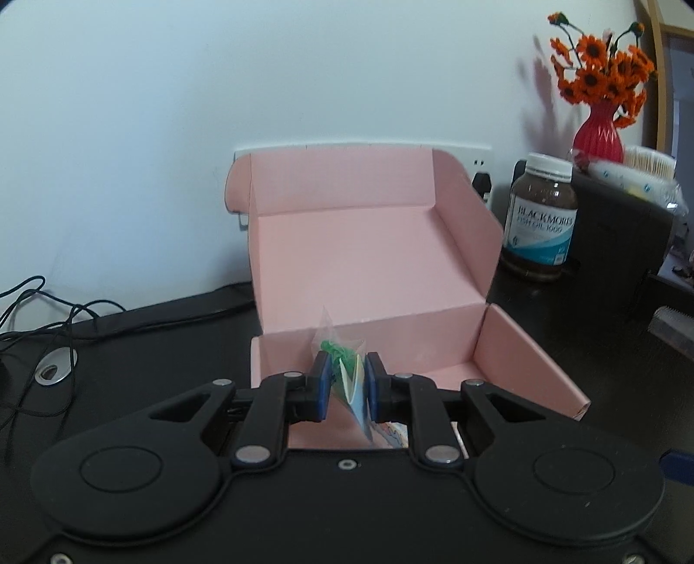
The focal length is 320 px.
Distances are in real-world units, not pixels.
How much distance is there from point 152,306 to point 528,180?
0.489 meters

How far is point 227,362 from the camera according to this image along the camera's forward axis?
0.852 ft

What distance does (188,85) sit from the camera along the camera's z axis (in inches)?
10.76

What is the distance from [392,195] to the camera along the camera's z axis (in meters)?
0.284

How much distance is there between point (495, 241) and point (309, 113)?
0.266 meters

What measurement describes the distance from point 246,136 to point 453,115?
0.311m

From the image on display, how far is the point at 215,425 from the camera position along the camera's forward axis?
0.240ft

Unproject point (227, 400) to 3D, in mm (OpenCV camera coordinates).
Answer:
(-34, 33, 84)

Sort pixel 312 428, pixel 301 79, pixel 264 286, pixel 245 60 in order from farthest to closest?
pixel 301 79, pixel 245 60, pixel 264 286, pixel 312 428

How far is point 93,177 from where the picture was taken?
26.2 centimetres

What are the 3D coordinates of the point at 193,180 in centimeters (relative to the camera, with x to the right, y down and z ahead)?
(-17.3, -11.5, 32.1)

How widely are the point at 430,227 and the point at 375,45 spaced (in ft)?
0.894

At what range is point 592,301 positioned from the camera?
344 millimetres

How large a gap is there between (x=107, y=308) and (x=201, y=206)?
0.171m

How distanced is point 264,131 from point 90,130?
0.209 m

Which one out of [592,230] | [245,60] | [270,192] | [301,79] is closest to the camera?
[270,192]

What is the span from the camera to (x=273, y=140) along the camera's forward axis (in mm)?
344

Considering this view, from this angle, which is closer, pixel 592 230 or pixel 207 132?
pixel 207 132

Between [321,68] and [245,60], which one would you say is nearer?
[245,60]

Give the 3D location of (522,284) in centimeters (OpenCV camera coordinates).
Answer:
(22.9, 0.2, 38.2)

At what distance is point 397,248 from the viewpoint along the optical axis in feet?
0.835

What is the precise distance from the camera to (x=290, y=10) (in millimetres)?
277

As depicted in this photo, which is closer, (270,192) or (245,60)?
(270,192)
